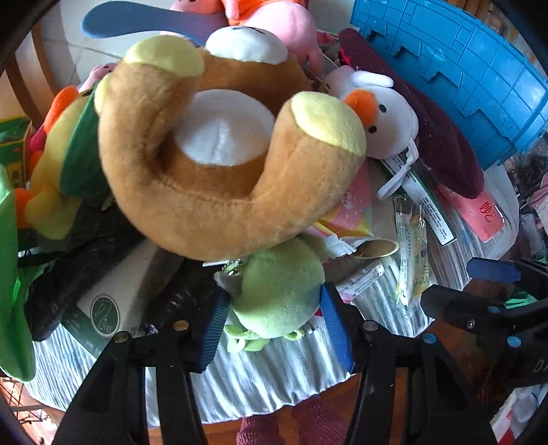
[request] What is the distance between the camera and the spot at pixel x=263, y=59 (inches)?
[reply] 3.4 in
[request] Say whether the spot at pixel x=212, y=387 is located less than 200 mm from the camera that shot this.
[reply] Yes
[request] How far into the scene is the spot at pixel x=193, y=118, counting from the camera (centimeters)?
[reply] 6.6 cm
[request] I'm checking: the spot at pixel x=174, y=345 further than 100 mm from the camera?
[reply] No
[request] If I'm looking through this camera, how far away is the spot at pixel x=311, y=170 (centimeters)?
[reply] 6.4 cm
